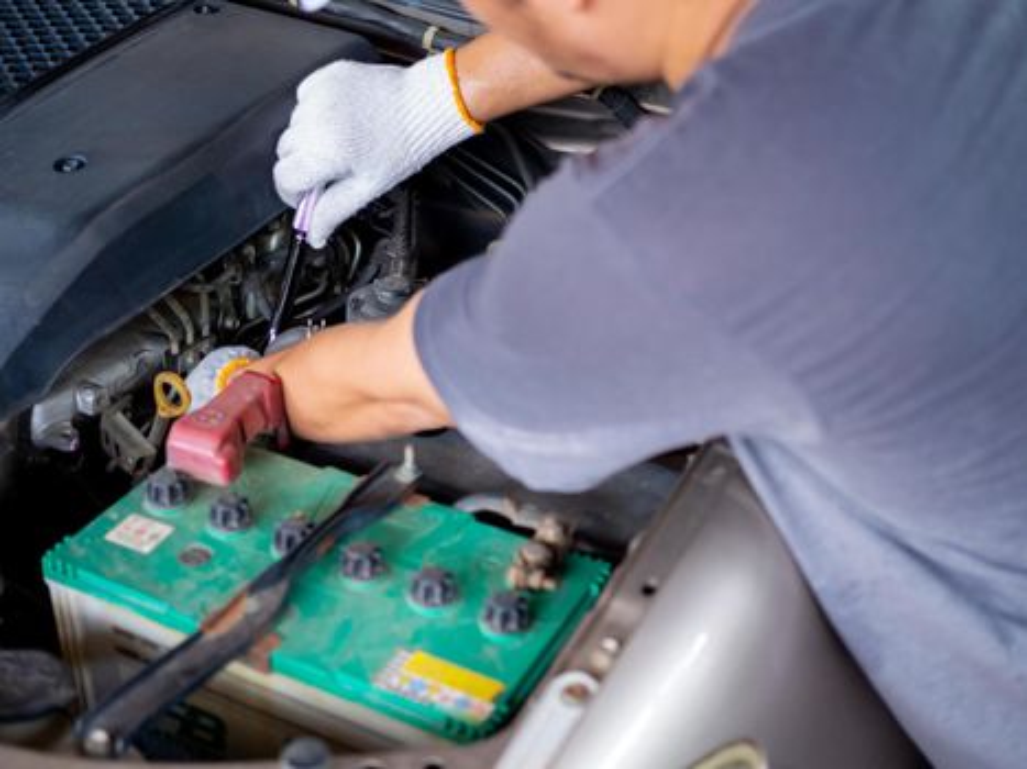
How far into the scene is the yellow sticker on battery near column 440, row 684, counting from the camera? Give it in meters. 1.144 m
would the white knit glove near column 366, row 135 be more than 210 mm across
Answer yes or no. No
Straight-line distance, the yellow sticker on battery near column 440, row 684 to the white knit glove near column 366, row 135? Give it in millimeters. 444 mm
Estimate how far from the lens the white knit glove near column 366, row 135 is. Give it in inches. 57.3 in
